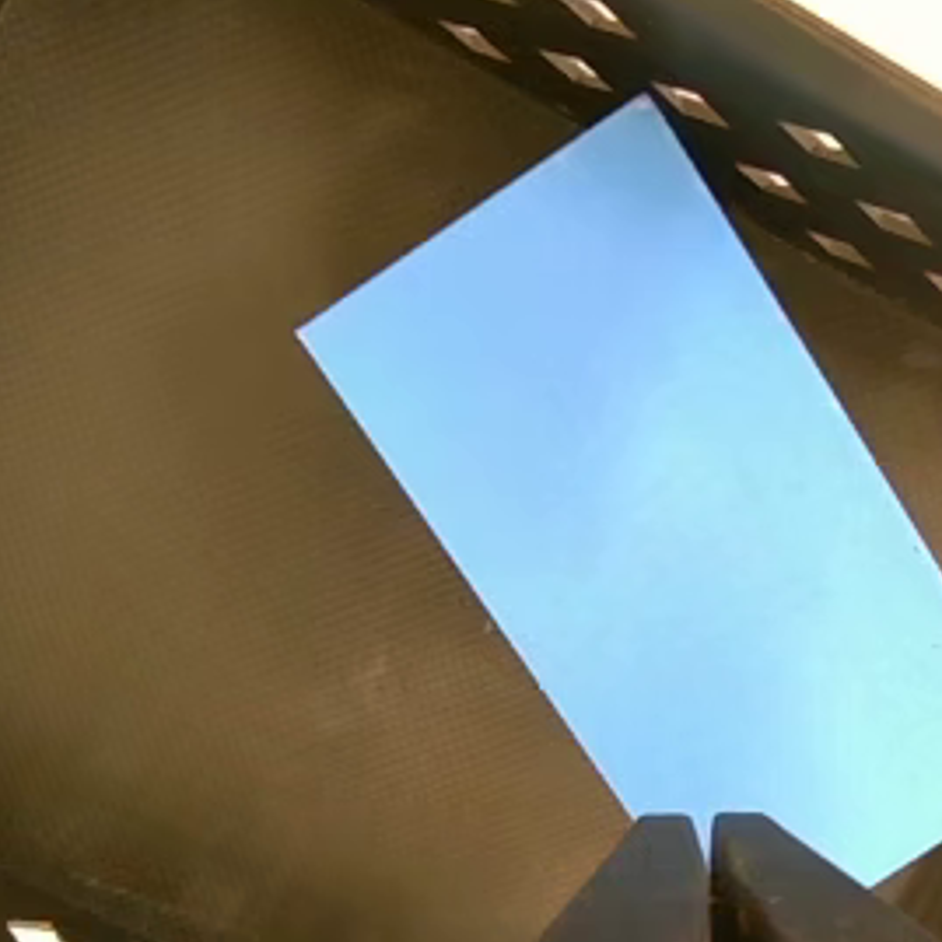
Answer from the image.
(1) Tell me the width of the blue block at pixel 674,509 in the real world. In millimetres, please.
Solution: Approximately 46 mm
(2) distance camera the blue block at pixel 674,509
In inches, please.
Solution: Approximately 6.2 in
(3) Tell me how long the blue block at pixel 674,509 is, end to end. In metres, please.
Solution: Approximately 0.092 m
